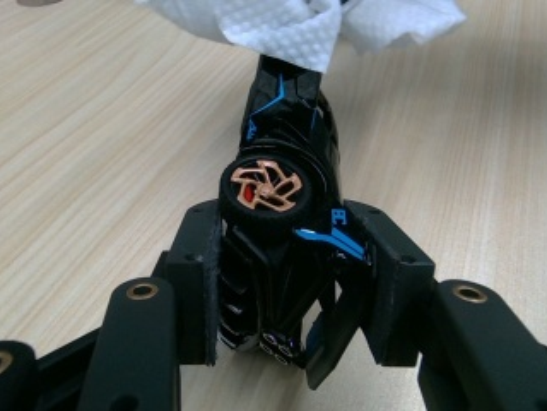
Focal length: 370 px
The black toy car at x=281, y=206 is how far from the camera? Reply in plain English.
Measured from the camera, the black toy car at x=281, y=206 is 86 millimeters away.
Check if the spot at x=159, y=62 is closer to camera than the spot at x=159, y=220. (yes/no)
no
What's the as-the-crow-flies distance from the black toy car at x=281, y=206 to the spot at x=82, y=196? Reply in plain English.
Between the black toy car at x=281, y=206 and the spot at x=82, y=196, the distance is 128 millimeters.
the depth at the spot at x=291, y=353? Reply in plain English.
From where the picture was taken, the spot at x=291, y=353 is about 94 millimeters away.
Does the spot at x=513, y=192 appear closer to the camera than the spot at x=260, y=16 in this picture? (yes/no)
no
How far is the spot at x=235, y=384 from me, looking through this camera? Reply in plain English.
The camera sees the spot at x=235, y=384 at a depth of 123 millimeters.
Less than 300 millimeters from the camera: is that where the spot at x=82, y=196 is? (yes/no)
yes
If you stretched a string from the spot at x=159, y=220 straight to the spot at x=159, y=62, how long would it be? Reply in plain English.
The segment joining the spot at x=159, y=220 and the spot at x=159, y=62 has a length of 137 millimeters.
